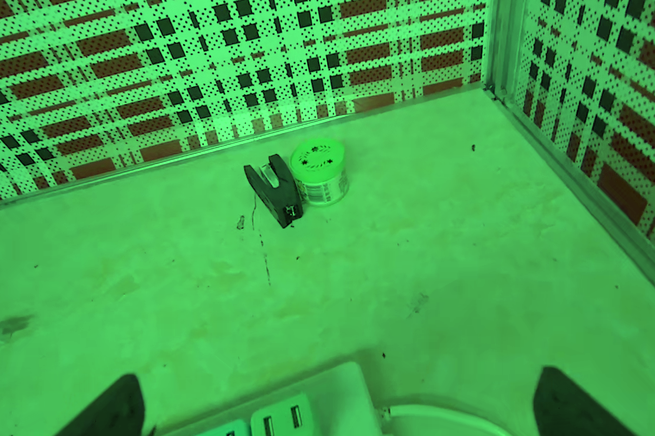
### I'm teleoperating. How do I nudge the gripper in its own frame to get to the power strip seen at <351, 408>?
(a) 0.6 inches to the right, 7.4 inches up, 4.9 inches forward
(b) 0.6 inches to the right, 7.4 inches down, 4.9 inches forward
(b)

